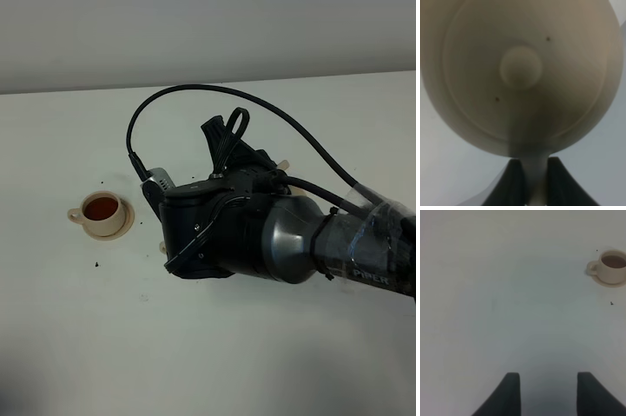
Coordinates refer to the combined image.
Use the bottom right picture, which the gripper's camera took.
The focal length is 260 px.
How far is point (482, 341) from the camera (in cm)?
41.5
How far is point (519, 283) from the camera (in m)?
0.49
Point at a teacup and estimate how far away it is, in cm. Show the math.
Location: (612, 265)
Endpoints: (608, 250), (608, 285)
Span in the image = 285 − 250 = 35 px
Real span ≈ 6.3 cm
Depth = focal length × real span / span in the image = 260 × 6.3 / 35 = 46.8 cm
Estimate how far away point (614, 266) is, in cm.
49.1
